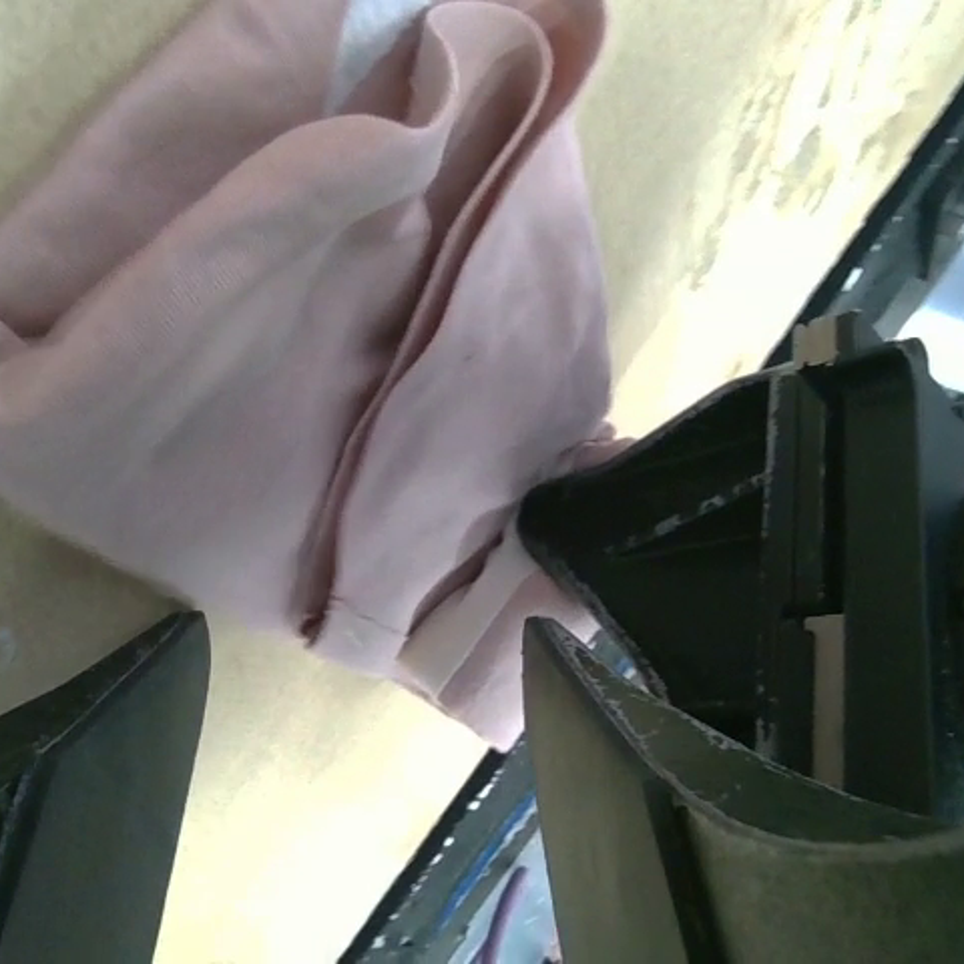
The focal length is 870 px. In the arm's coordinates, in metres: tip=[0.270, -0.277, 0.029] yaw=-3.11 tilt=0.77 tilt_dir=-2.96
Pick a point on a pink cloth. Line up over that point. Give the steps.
Pink cloth: pixel (252, 362)
Where the gripper would land: (286, 566)
Error right in the picture ≈ -0.004 m
Error up in the picture ≈ 0.047 m
Picture right, in the arm's axes = (cos(yaw), sin(yaw)) = (cos(-3.11), sin(-3.11)) = (-1.000, -0.032)
Picture up, in the arm's axes = (-sin(yaw), cos(yaw)) = (0.032, -1.000)
Move = error right × picture right + error up × picture up = -0.004 × (-1.000, -0.032) + 0.047 × (0.032, -1.000) = (0.006, -0.047) m
Target = tip + move = (0.270, -0.277) + (0.006, -0.047) = (0.276, -0.324) m
Distance to move = √(0.006² + (-0.047)²) = 0.047 m
Already lined up (within 0.02 m)? 0.047 ≥ 0.02, so no
